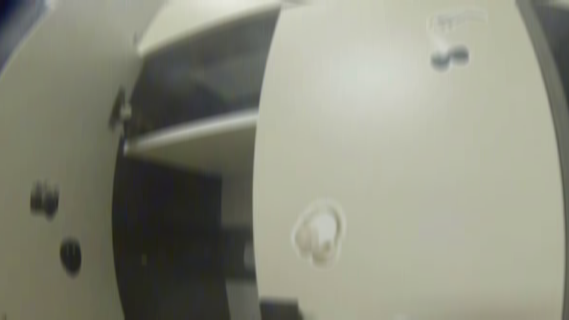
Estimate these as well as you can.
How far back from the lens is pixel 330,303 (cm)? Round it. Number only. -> 22
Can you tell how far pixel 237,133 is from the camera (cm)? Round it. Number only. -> 36
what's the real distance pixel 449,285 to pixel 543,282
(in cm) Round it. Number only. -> 8
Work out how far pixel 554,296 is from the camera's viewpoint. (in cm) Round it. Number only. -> 14
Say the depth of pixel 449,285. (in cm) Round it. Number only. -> 18
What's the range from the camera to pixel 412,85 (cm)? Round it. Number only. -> 24
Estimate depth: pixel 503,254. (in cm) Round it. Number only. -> 17
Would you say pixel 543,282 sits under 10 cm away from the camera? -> no
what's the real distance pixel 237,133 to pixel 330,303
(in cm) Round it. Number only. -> 23
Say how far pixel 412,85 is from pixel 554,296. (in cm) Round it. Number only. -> 23
